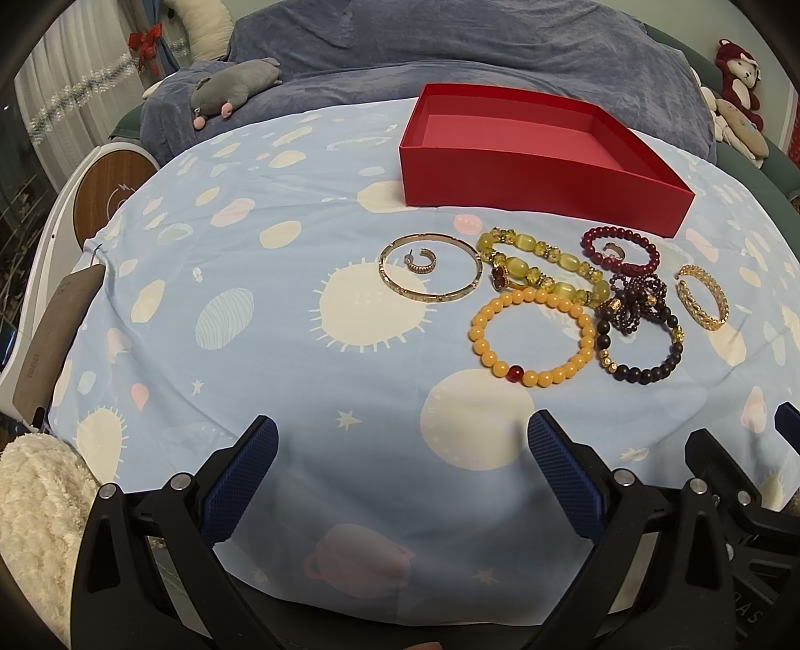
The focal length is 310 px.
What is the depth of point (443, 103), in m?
0.328
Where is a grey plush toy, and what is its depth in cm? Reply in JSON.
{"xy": [226, 91], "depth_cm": 72.4}
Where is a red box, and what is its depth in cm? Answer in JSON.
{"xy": [529, 170], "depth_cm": 17.5}
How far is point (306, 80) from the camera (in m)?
0.871
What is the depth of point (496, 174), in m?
0.183
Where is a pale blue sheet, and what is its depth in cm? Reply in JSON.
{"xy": [404, 502], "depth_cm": 11.0}
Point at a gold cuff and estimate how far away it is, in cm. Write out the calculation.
Position in the image: (465, 247)
Edges: (378, 268), (482, 268)
Apparent size = 482 − 378 = 104 px
Actual size ≈ 6.2 cm
Depth = focal length × actual size ÷ apparent size = 310 × 6.2 ÷ 104 = 18.5 cm
